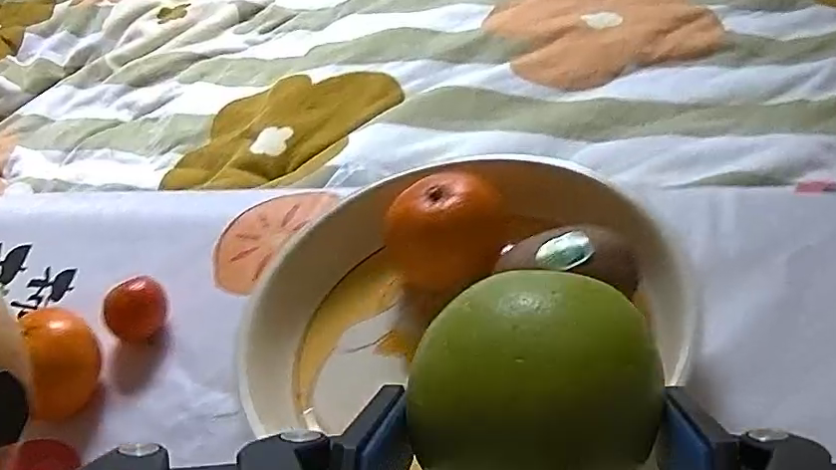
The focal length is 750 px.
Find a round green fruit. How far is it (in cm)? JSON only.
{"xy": [534, 401], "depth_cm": 11.6}
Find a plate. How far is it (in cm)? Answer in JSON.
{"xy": [270, 312], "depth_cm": 33.0}
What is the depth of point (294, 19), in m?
1.047
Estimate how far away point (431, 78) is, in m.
0.838
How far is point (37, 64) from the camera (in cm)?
105.7
